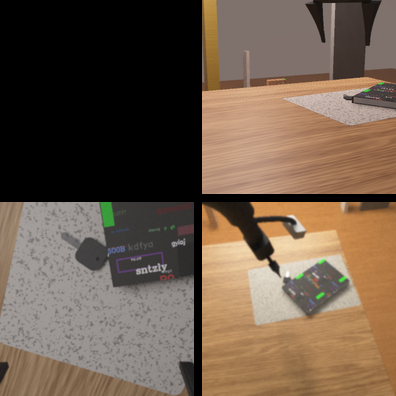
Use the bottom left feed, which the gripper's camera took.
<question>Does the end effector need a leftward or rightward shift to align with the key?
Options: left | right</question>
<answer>left</answer>
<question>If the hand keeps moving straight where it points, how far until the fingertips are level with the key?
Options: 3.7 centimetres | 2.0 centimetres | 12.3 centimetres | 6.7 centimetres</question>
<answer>12.3 centimetres</answer>
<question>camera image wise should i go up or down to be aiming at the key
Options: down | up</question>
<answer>up</answer>
